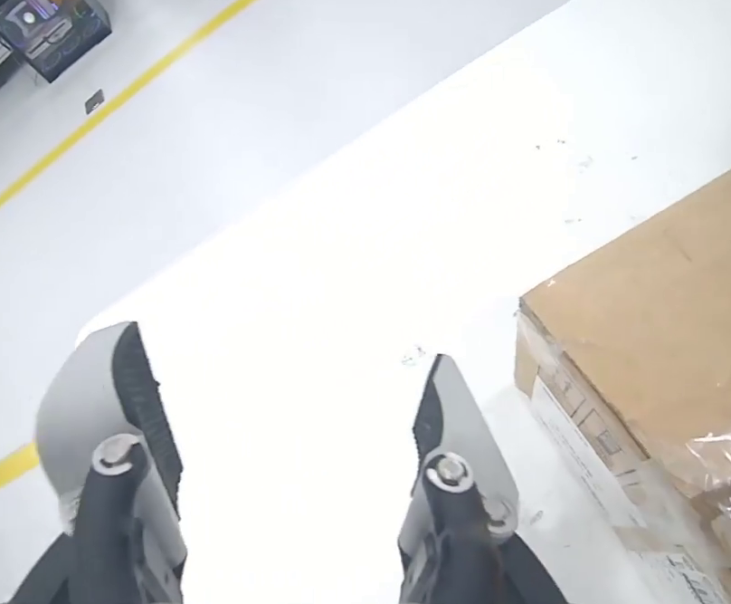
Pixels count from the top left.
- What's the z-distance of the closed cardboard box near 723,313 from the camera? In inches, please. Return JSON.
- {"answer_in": 8.3}
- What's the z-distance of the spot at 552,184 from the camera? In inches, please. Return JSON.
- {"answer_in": 17.7}
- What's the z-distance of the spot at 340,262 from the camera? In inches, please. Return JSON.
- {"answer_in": 18.9}
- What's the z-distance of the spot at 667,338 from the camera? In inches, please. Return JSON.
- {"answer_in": 8.4}
